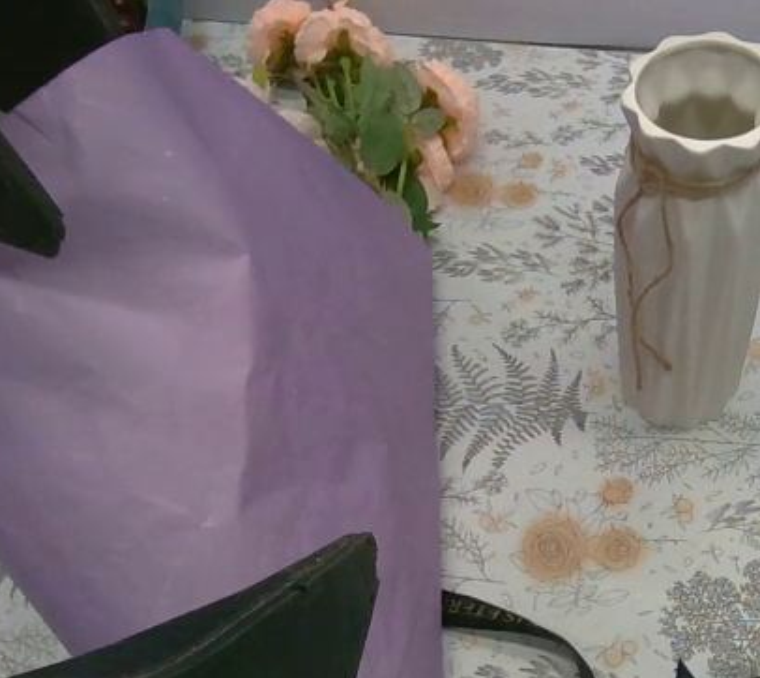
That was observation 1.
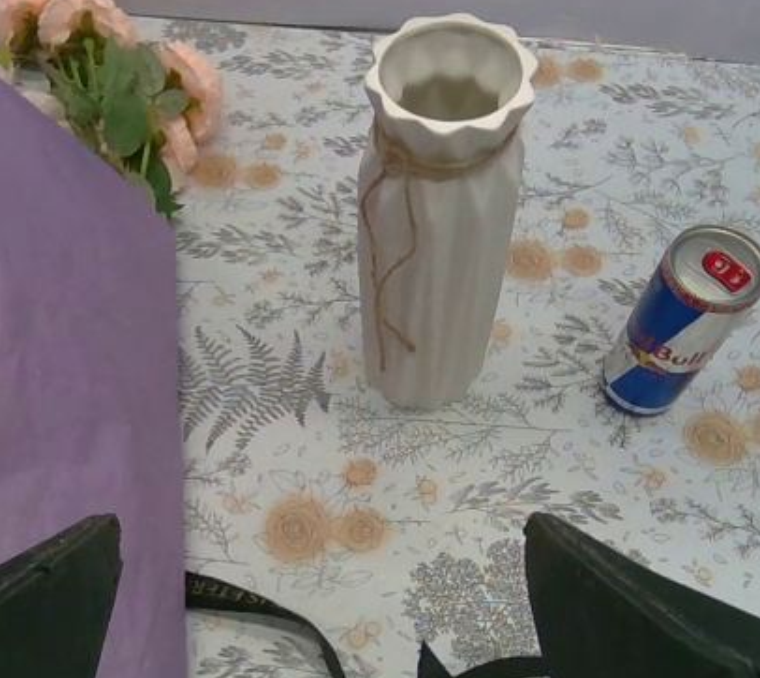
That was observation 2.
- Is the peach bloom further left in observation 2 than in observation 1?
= yes
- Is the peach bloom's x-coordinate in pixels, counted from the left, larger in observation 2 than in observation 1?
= no
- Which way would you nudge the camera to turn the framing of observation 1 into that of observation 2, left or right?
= right
